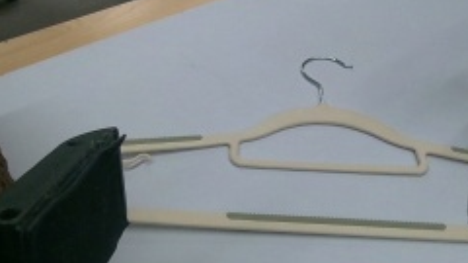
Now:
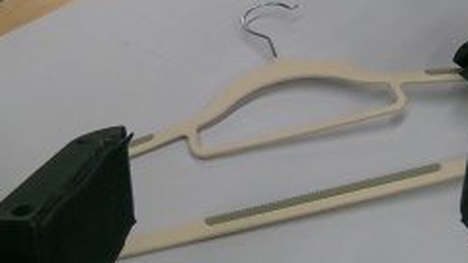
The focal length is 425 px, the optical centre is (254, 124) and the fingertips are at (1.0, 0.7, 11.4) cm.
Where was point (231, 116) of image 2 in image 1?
[274, 139]
